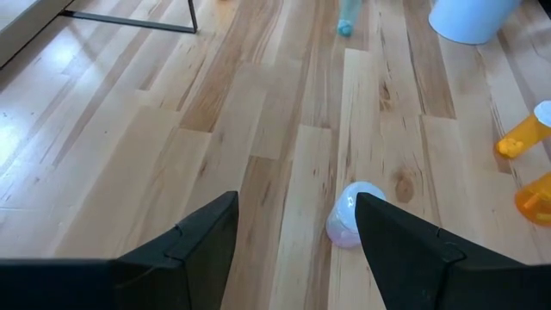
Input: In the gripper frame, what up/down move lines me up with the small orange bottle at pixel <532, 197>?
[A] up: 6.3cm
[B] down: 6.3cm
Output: B
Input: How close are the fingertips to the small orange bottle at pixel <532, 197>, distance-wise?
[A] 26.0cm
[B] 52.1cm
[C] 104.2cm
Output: A
